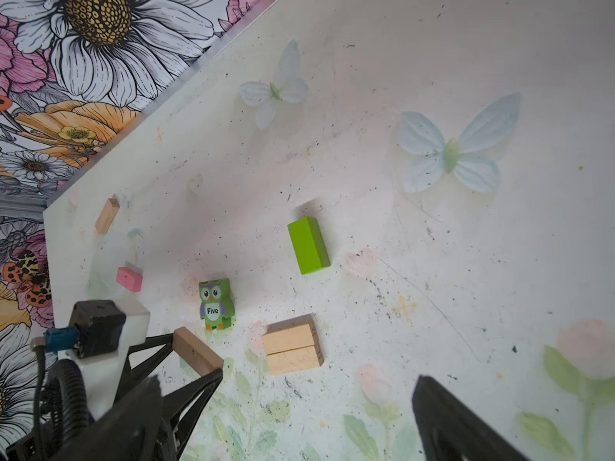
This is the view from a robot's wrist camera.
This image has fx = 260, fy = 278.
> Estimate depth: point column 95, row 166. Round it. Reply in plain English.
The distance from the camera to point column 95, row 166 is 56 centimetres.
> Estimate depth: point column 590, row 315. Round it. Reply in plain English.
The distance from the camera to point column 590, row 315 is 23 centimetres.
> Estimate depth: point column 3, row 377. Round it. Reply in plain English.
The distance from the camera to point column 3, row 377 is 55 centimetres.
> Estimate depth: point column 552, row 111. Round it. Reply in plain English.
The distance from the camera to point column 552, row 111 is 25 centimetres.
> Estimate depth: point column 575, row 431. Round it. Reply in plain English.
The distance from the camera to point column 575, row 431 is 23 centimetres.
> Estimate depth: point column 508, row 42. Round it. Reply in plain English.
The distance from the camera to point column 508, row 42 is 27 centimetres.
